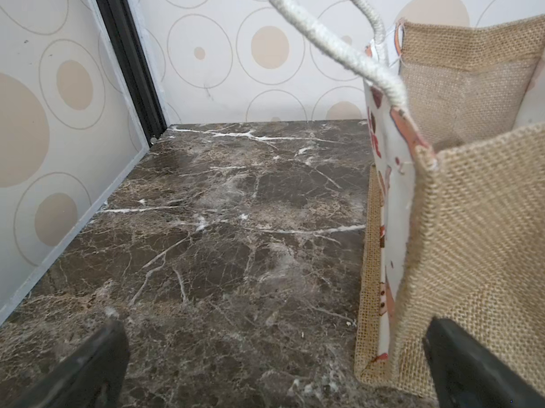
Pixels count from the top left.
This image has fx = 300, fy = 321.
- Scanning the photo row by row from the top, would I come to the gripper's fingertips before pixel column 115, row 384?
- yes
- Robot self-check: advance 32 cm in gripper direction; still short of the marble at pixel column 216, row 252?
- no
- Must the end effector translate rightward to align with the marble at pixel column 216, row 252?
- no
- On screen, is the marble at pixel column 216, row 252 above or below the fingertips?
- above
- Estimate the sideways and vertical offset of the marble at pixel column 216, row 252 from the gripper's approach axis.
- 5.5 cm left, 10.1 cm down
